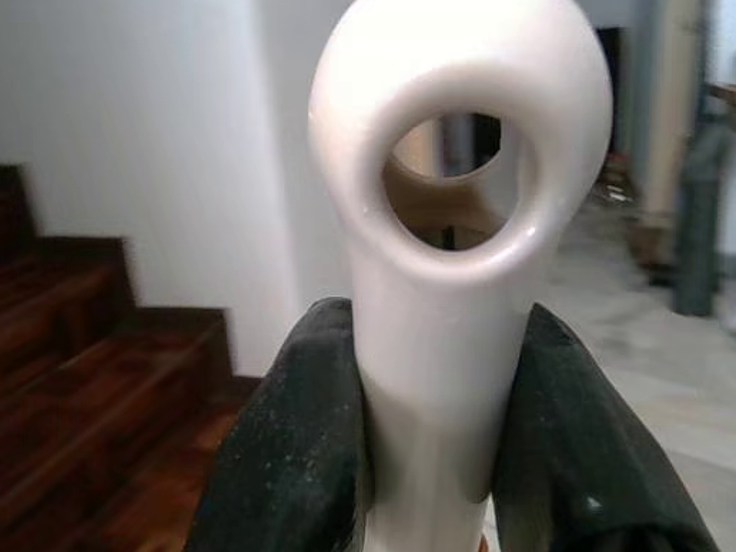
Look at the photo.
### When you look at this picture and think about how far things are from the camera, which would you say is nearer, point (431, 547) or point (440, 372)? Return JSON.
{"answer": "point (440, 372)"}

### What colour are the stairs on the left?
Dark reddish brown

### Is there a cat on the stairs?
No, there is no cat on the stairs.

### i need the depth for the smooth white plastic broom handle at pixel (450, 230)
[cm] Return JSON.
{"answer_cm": 6.9}

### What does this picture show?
A black gripper holds a smooth white handle with a round hole through its end, with a wooden staircase and a pale floor blurred behind it.

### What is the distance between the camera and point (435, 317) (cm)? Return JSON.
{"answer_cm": 6.0}

